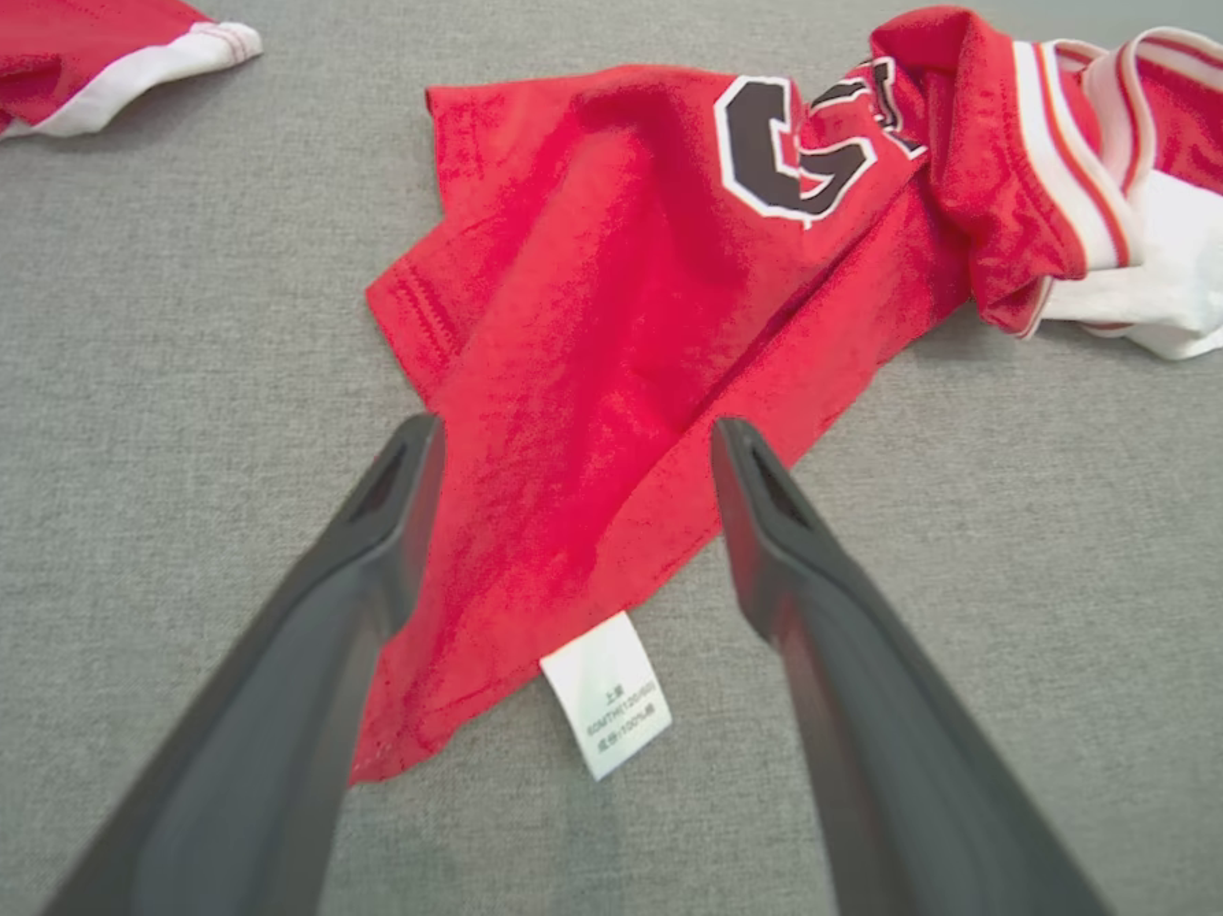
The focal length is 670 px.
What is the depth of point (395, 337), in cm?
21.1
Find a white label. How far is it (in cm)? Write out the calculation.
Position in the image: (606, 694)
Opposite edges: (582, 636), (636, 752)
Apparent span = √((636 - 582)² + (752 - 636)²) = 128 px
Actual span ≈ 3.1 cm
Depth = focal length · actual span / apparent span = 670 · 3.1 / 128 = 16.2 cm
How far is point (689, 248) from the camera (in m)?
0.199
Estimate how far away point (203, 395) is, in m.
0.200
